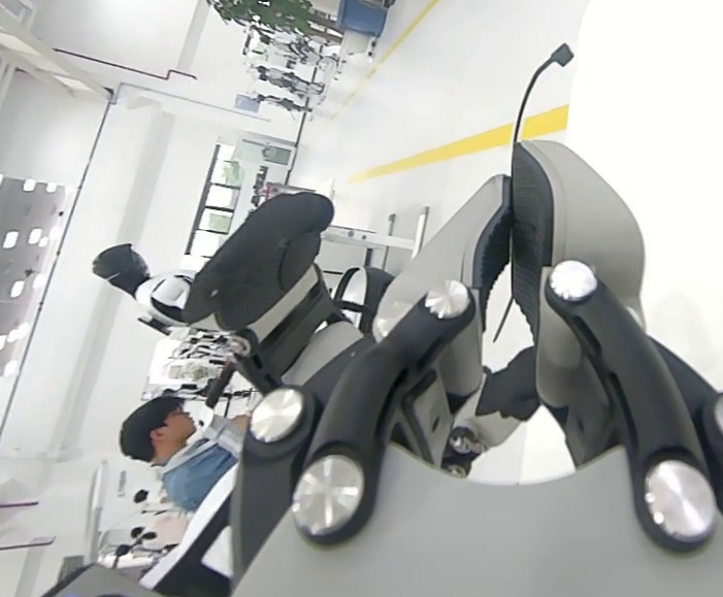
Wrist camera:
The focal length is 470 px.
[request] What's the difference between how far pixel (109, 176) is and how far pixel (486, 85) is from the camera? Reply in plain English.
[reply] It's 4.58 m deeper.
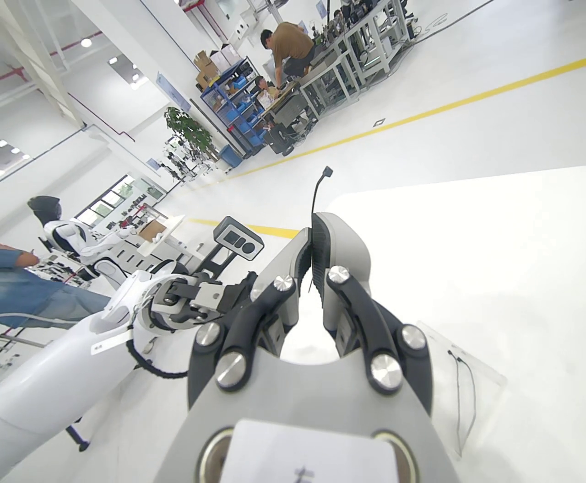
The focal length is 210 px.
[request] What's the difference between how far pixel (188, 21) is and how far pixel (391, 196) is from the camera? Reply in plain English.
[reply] It's 3.43 m deeper.
